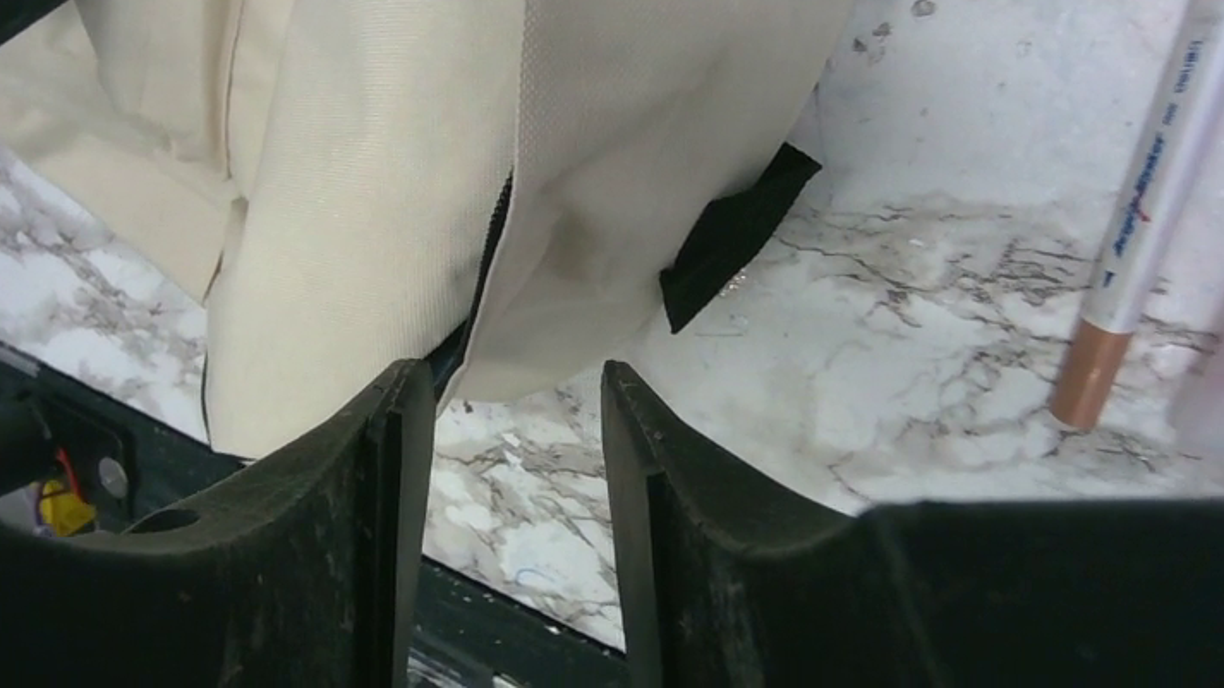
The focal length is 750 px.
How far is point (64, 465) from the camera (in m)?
0.520
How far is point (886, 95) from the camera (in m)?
0.223
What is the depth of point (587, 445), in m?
0.310
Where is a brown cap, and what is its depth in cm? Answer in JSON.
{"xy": [1096, 352], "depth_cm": 20.5}
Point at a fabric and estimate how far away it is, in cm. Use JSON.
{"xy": [352, 40], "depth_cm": 19.1}
